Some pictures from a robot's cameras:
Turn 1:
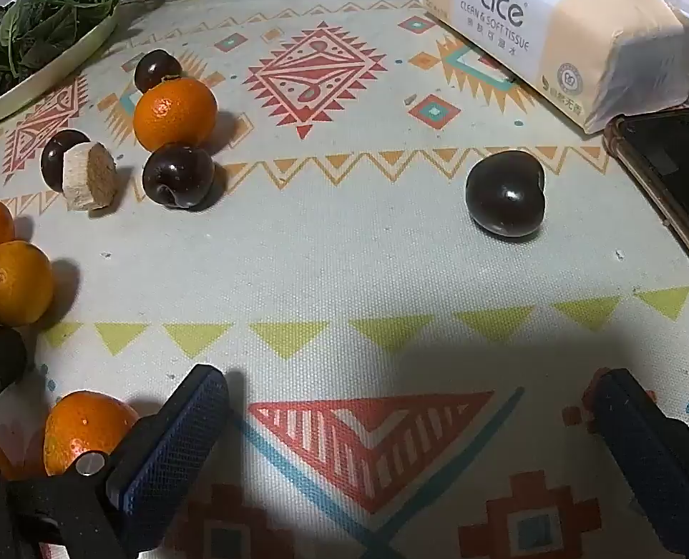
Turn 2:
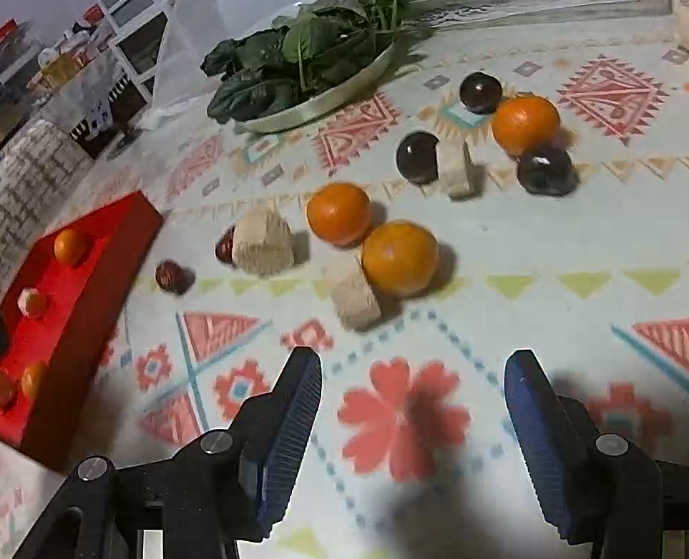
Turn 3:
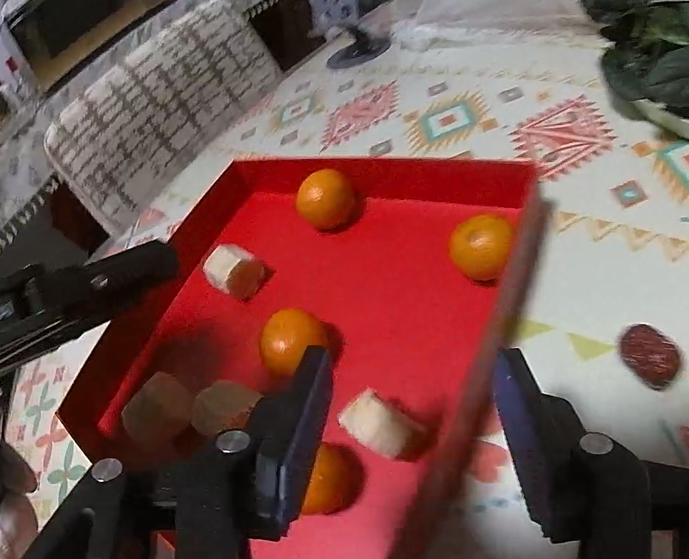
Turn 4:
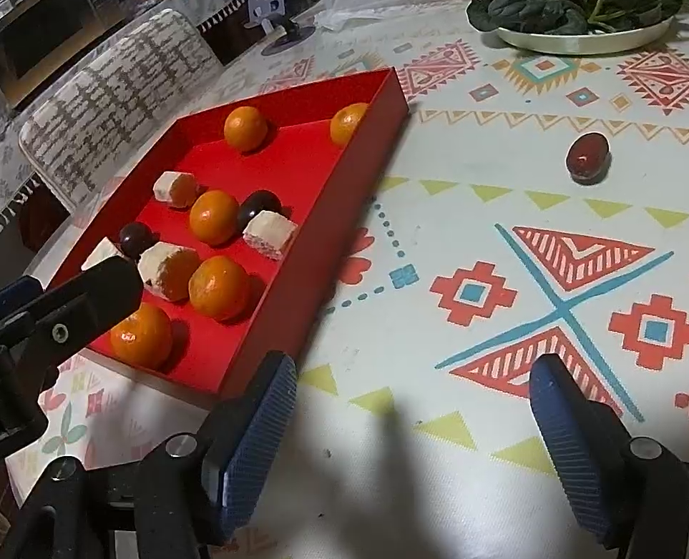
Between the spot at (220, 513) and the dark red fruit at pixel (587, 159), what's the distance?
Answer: 20.6 cm.
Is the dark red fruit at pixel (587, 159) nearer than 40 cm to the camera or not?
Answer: Yes.
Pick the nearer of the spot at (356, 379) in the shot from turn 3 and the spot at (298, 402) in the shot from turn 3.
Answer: The spot at (298, 402) in the shot from turn 3.
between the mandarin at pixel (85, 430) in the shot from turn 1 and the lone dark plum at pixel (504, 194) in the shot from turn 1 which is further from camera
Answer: The lone dark plum.
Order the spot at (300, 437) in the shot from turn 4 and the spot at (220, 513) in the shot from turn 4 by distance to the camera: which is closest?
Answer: The spot at (220, 513) in the shot from turn 4.
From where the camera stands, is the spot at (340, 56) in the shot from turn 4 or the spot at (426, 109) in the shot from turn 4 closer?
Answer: The spot at (426, 109) in the shot from turn 4.
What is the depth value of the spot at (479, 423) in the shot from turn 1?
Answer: 11.0 cm.
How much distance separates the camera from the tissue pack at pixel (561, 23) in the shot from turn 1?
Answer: 13.4 cm.
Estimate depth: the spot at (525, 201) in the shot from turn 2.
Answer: 20.2 cm.
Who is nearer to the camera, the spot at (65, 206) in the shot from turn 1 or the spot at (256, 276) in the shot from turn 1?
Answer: The spot at (256, 276) in the shot from turn 1.
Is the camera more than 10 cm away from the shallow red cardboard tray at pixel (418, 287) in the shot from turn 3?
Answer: Yes.
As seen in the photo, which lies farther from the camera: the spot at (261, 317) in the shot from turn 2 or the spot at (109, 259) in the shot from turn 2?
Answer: The spot at (109, 259) in the shot from turn 2.
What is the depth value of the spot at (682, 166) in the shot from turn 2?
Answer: 16.7 cm.
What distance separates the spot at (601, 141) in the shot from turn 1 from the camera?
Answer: 15.9 cm.
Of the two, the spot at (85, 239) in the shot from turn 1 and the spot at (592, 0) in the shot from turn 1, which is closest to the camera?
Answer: The spot at (592, 0) in the shot from turn 1.
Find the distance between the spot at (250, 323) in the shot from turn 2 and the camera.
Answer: 23.8 cm.
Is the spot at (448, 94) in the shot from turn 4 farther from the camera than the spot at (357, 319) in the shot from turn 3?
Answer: Yes.
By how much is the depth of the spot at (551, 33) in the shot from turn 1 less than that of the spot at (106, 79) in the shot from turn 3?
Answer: 41.2 cm.
